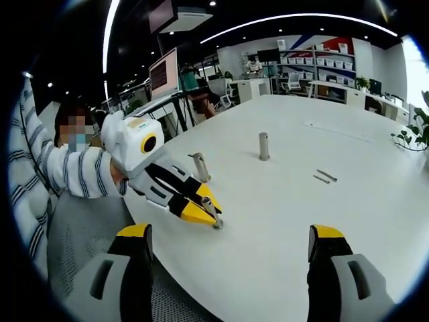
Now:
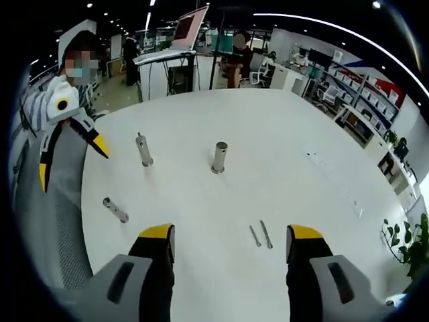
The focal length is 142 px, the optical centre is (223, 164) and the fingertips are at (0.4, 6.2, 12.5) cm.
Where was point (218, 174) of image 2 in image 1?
[267, 160]
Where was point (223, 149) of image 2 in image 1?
[266, 135]
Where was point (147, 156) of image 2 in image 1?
[204, 173]
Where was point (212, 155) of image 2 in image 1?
[253, 151]
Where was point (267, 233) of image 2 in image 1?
[327, 174]
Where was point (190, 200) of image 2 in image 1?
[263, 183]
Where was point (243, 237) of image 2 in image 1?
[315, 183]
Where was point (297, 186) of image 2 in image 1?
[321, 144]
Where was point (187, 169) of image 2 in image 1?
[243, 168]
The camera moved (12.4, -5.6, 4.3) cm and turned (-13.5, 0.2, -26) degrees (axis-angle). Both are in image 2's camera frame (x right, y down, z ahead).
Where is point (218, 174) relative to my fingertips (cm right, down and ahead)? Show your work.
Same point in image 1: (267, 160)
Lens distortion: small
With the camera's turn undone = (267, 160) rotated by (13.5, -0.2, 26) degrees = (272, 147)
Parallax in x = 272 - 218 = 54 px
Pixels from centre = 272 - 223 = 49 px
Depth = (focal length × move right - pixels from centre × move ahead) / parallax = (142 × 12.4 - 49 × 4.3) / 54 = (1760.8 - 210.7) / 54 = 1550.1 / 54 = 28.7 cm
Right of the camera = (x - centre x) × depth / focal length = (218 - 223) × 28.7 / 142 = -1.0 cm
Down from the camera = (y - centre y) × depth / focal length = (174 - 164) × 28.7 / 142 = 2.0 cm
Offset = (right, down, depth) - fingertips = (-1.0, 2.0, 28.7) - (0.4, 6.2, 12.5) = (-1.4, -4.2, 16.2) cm
Between the fingers? no
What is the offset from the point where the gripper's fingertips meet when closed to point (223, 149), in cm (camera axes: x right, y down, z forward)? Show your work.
Same point in image 1: (266, 135)
Lens distortion: small
With the camera's turn undone = (266, 135) rotated by (13.5, -0.2, 26) degrees = (285, 123)
Parallax in x = 285 - 223 = 62 px
Pixels from centre = 285 - 223 = 62 px
Depth = (focal length × move right - pixels from centre × move ahead) / parallax = (142 × 12.4 - 62 × 4.3) / 62 = (1760.8 - 266.6) / 62 = 1494.2 / 62 = 24.1 cm
Right of the camera = (x - centre x) × depth / focal length = (223 - 223) × 24.1 / 142 = 0.0 cm
Down from the camera = (y - centre y) × depth / focal length = (149 - 164) × 24.1 / 142 = -2.5 cm
Offset = (right, down, depth) - fingertips = (0.0, -2.5, 24.1) - (0.4, 6.2, 12.5) = (-0.4, -8.7, 11.6) cm
Between the fingers? no
